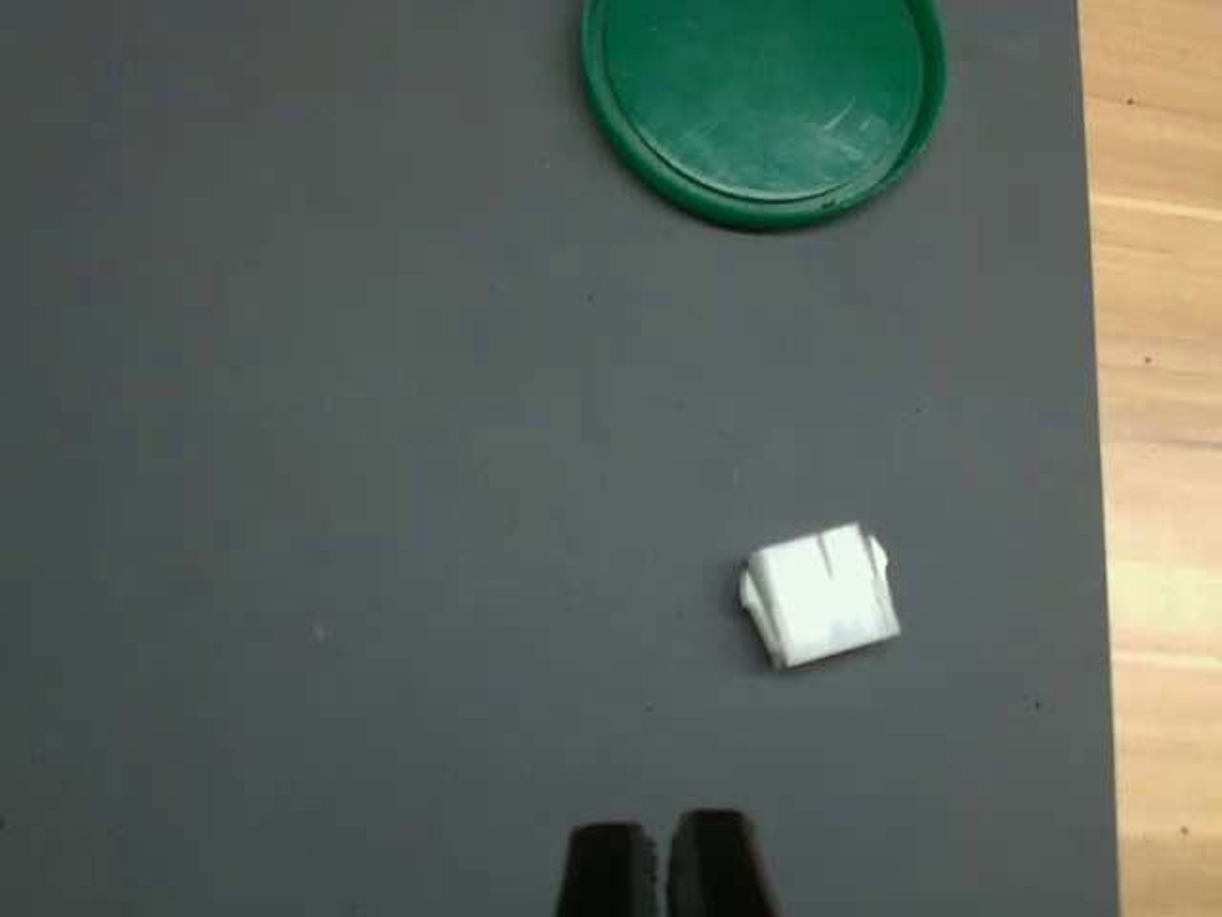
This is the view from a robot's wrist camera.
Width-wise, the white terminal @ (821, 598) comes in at 3 centimetres.
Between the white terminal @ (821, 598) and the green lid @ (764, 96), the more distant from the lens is the green lid.
